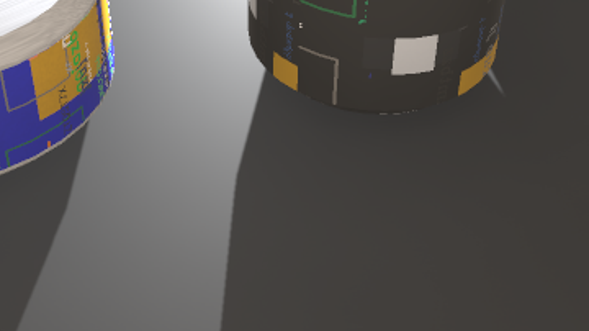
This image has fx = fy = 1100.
Checking: how far is pixel [48, 282] from my camera right now? In inches, please.
Answer: About 9.0 inches from the camera.
What depth does the camera see pixel [548, 213] at? In inches, please.
Answer: 9.7 inches, roughly.
Could you estimate how far pixel [69, 45] is from the camera? In inches, please.
Answer: 9.5 inches, roughly.
What is the depth value of pixel [270, 220]? In inches, please.
Answer: The camera is 9.5 inches from pixel [270, 220].
